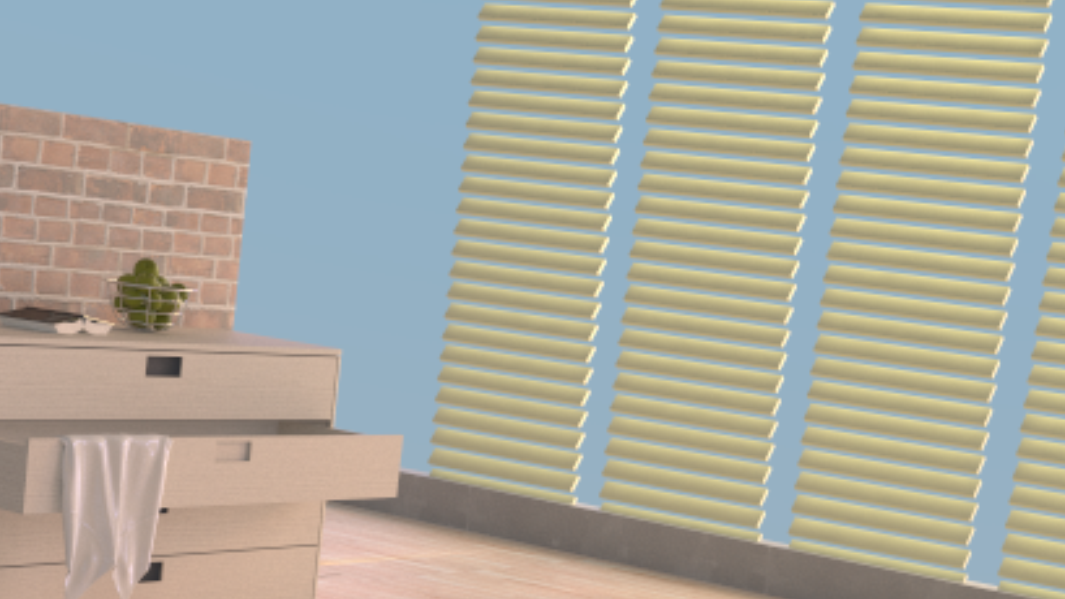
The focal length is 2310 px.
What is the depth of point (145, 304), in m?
4.979
